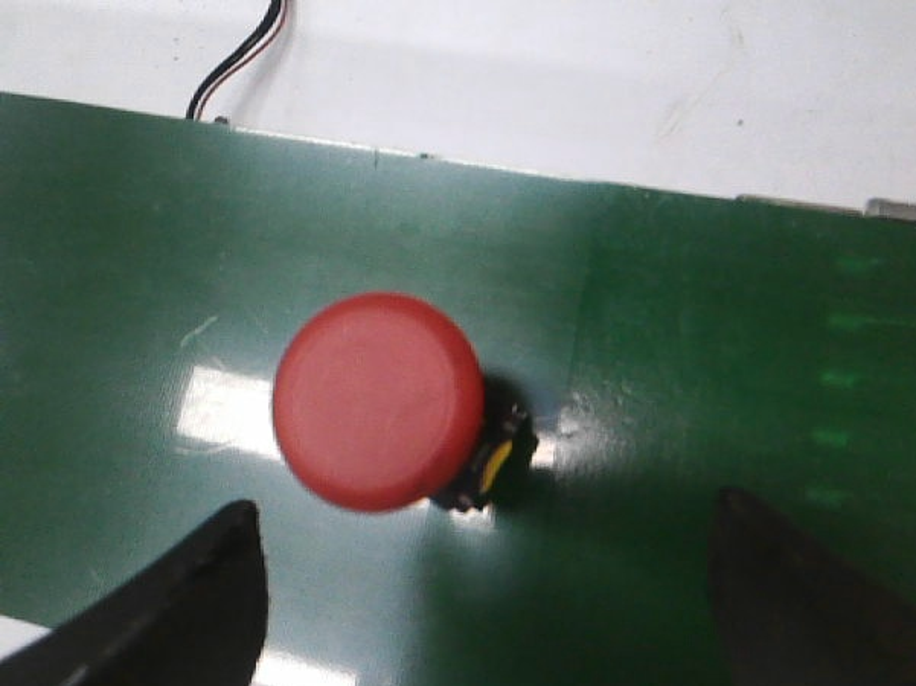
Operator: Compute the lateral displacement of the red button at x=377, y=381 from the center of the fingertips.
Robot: 2.2 centimeters left
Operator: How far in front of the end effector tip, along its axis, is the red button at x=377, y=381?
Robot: 2.3 centimeters
